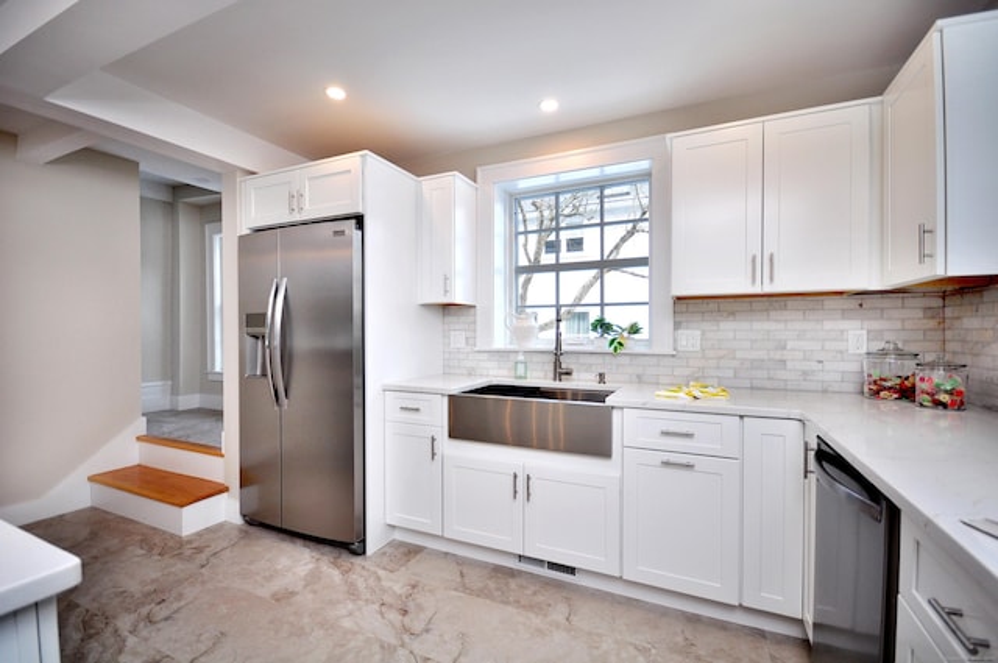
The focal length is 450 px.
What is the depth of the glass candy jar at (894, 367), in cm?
205.9
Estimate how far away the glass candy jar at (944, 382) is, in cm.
179.2
